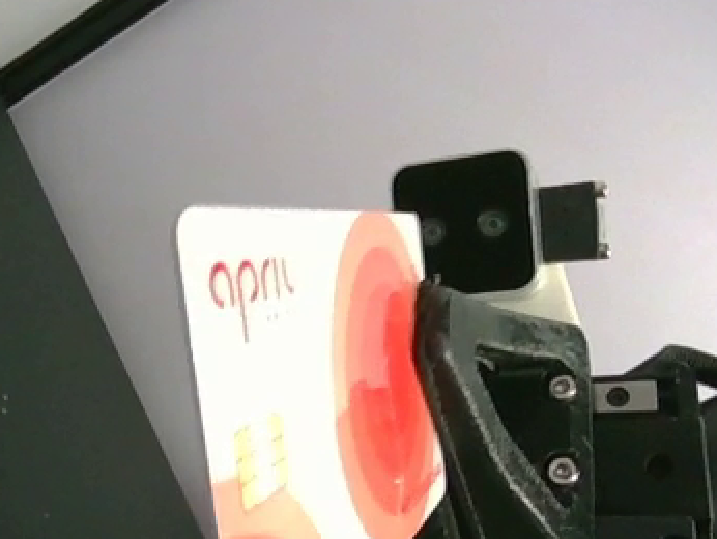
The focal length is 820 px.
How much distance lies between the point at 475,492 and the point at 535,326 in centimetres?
4.4

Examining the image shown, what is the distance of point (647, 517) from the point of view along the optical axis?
0.191m

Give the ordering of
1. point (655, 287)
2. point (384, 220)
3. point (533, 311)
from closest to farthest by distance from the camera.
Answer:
point (384, 220), point (533, 311), point (655, 287)

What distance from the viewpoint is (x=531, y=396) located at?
0.630ft

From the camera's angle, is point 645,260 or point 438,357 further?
point 645,260

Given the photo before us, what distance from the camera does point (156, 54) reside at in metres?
0.931

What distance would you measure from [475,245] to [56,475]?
1.492 feet

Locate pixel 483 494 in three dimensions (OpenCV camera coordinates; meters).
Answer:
(0.025, 0.044, 0.158)

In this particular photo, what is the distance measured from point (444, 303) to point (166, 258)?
0.777 m

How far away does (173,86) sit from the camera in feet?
3.022

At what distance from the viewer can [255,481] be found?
0.082 m

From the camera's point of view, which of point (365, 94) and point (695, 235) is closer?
point (695, 235)

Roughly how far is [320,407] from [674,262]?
2.480 feet

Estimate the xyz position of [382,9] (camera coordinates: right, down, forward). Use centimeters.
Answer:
(2.4, -27.0, 88.8)

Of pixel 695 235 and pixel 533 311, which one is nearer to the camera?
pixel 533 311

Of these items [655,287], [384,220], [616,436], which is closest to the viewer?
[384,220]

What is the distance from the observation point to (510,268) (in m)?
0.233

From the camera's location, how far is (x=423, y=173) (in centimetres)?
24.2

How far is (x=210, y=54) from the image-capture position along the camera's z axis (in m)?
0.919

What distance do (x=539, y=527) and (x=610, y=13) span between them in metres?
0.772

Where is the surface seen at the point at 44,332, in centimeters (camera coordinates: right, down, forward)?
(-26.8, 5.4, 68.1)

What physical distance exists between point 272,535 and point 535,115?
797 mm

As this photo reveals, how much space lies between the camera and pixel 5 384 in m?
0.584
